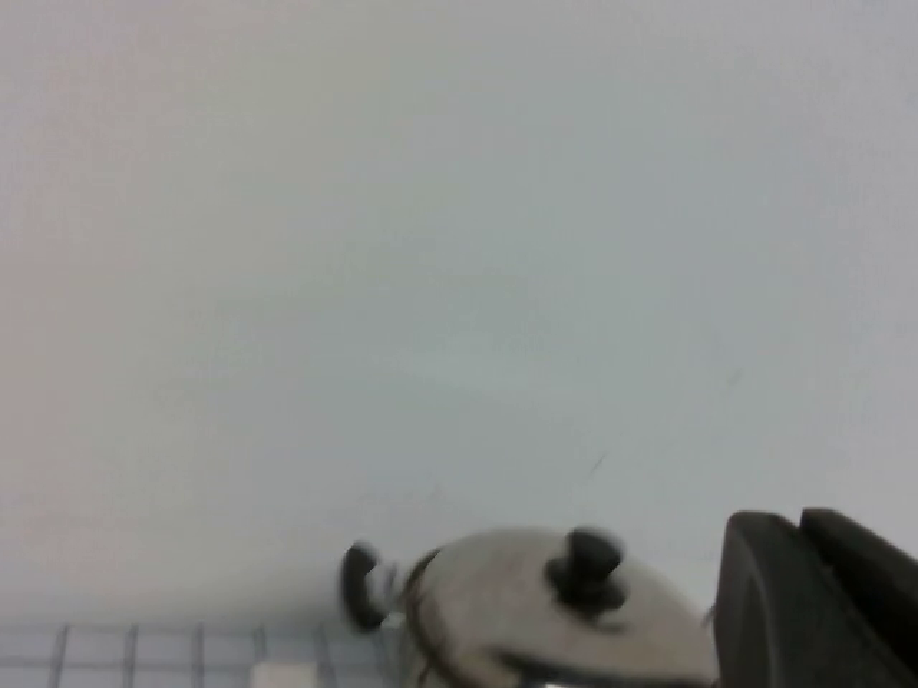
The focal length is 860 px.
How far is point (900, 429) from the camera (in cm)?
84.2
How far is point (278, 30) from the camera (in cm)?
57.6
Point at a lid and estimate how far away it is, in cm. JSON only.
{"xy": [508, 608], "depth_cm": 53.9}
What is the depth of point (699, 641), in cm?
54.8
